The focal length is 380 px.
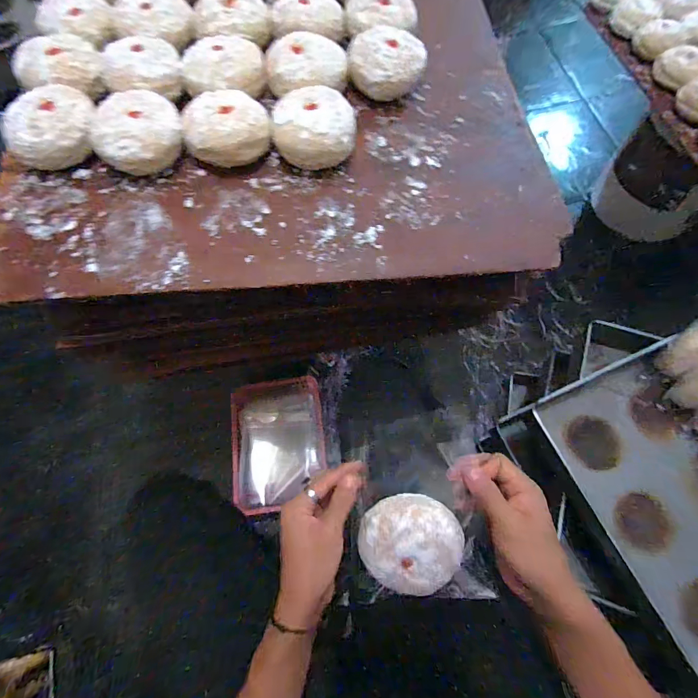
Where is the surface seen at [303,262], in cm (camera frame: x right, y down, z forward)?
(-4.4, -8.3, 36.5)

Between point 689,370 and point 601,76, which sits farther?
point 601,76

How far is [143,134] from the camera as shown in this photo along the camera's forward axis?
366 millimetres

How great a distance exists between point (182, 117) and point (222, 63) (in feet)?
0.260

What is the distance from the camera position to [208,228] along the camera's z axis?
0.375 metres

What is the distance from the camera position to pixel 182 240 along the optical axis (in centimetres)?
36.9

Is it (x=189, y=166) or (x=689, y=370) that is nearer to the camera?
(x=189, y=166)

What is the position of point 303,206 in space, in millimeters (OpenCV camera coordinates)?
(-47, -147, 389)

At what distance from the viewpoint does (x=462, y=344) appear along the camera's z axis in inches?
37.17

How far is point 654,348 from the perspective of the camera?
56.0cm

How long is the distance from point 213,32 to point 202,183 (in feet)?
0.668

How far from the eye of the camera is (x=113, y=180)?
1.293 ft

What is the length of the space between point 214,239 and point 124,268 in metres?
0.088

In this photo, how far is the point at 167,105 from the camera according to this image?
38.9 centimetres

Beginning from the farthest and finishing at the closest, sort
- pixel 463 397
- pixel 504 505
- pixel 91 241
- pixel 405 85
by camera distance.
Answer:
pixel 463 397, pixel 405 85, pixel 91 241, pixel 504 505

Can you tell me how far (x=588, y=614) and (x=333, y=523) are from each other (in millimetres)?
218

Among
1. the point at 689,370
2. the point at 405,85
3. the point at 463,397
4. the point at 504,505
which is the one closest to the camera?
the point at 504,505

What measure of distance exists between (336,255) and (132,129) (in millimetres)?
231

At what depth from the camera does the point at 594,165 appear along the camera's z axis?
1.147m

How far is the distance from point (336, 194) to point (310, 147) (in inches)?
1.99

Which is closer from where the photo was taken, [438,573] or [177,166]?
[438,573]

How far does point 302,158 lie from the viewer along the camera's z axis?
38.7 centimetres

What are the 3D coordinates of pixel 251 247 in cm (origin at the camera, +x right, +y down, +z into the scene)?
(-9.6, -10.0, 37.1)
